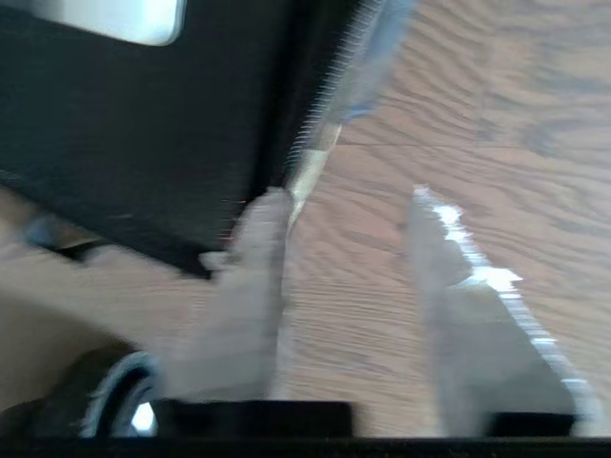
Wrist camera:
**If I'm looking through this camera, how far away is the spot at pixel <527, 280>?**
From where the picture was taken, the spot at pixel <527, 280> is about 0.321 m away.

**If I'm looking through this camera, how far away is the spot at pixel <532, 27>?**
From where the picture was taken, the spot at pixel <532, 27> is about 0.219 m away.

**If I'm looking through this camera, how far away is the spot at pixel <160, 96>?**
From where the picture was taken, the spot at pixel <160, 96> is about 0.111 m away.

**If I'm looking through this camera, how far away is the spot at pixel <214, 195>?**
From where the picture was taken, the spot at pixel <214, 195> is about 0.129 m away.

**If I'm looking through this camera, how far away is the spot at pixel <547, 104>?**
From where the picture was taken, the spot at pixel <547, 104> is about 0.240 m away.

**If I'm looking through this camera, how far away is the spot at pixel <32, 222>?**
From where the picture was taken, the spot at pixel <32, 222> is about 0.368 m away.

**How far from the camera would you say the spot at pixel <38, 385> is?**
The spot at pixel <38, 385> has a depth from the camera of 0.557 m.

